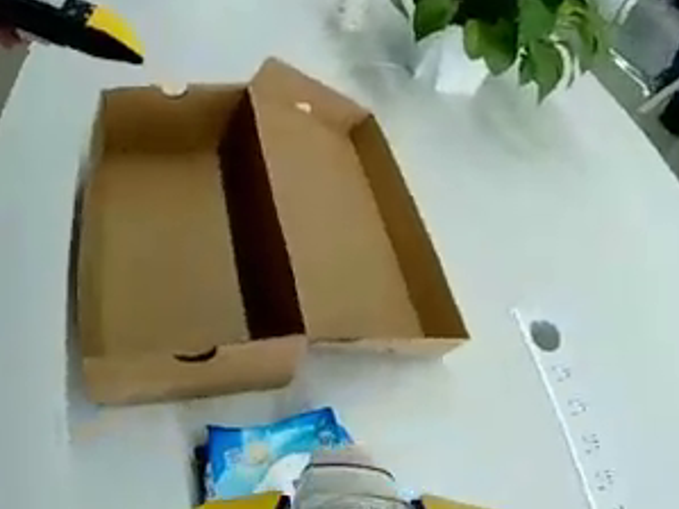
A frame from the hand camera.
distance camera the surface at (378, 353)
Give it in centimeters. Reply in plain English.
The surface at (378, 353) lies at roughly 42.2 cm from the camera.
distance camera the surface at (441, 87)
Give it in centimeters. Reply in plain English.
The surface at (441, 87) lies at roughly 72.6 cm from the camera.
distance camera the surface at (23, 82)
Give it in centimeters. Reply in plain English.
The surface at (23, 82) lies at roughly 52.7 cm from the camera.
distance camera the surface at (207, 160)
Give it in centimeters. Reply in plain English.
The surface at (207, 160) lies at roughly 51.1 cm from the camera.
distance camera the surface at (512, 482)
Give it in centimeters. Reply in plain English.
The surface at (512, 482) lies at roughly 37.4 cm from the camera.
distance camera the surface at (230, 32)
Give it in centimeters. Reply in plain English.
The surface at (230, 32) lies at roughly 69.6 cm from the camera.
